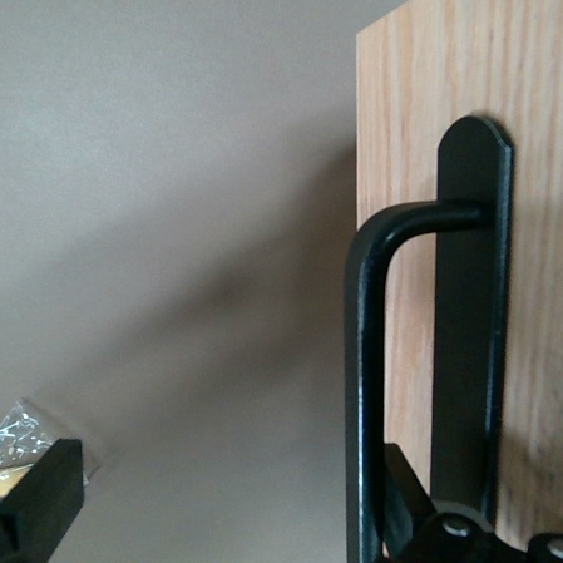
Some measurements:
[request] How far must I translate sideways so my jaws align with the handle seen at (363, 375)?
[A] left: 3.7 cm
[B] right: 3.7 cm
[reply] B
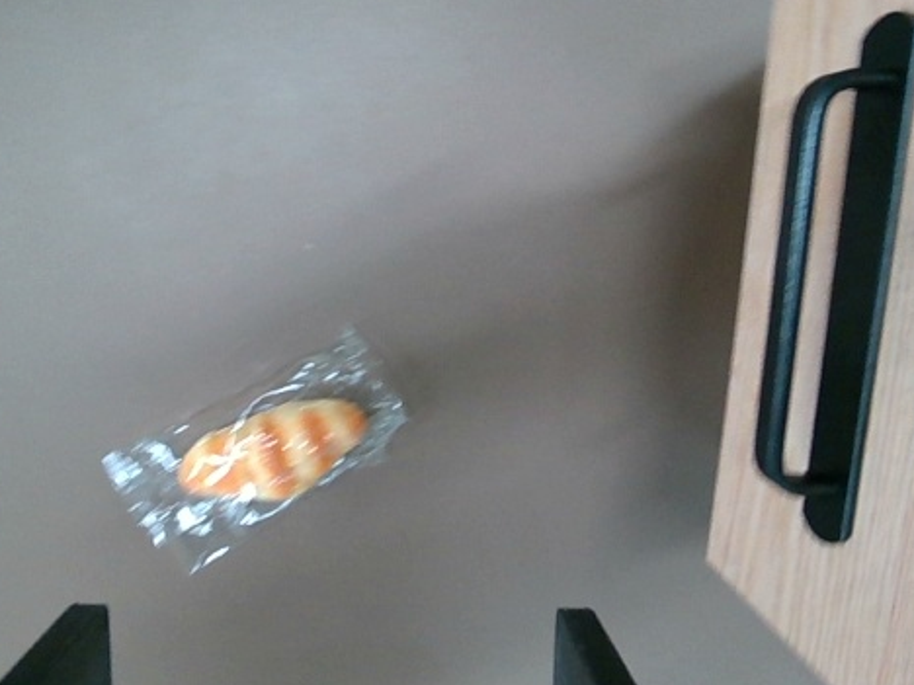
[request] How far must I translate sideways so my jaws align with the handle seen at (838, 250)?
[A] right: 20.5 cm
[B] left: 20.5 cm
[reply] A
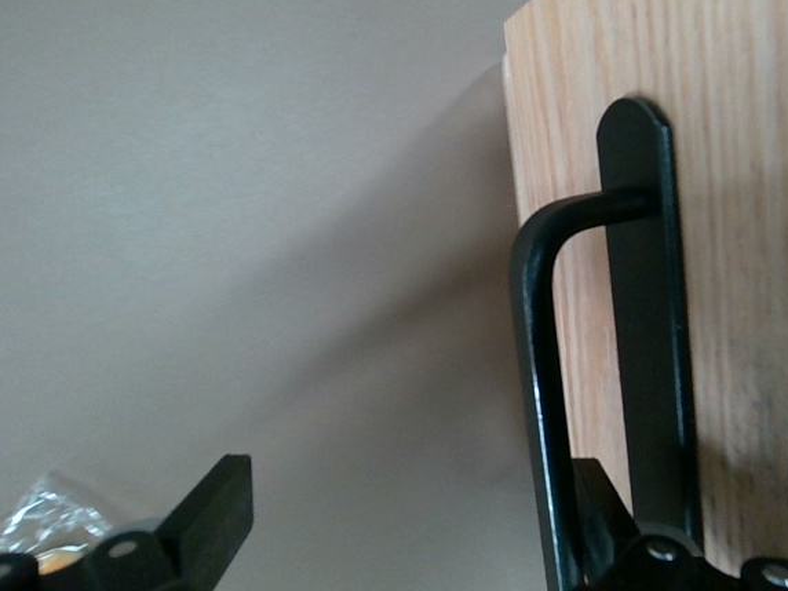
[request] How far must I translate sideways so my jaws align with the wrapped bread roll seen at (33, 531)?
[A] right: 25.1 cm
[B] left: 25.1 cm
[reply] B
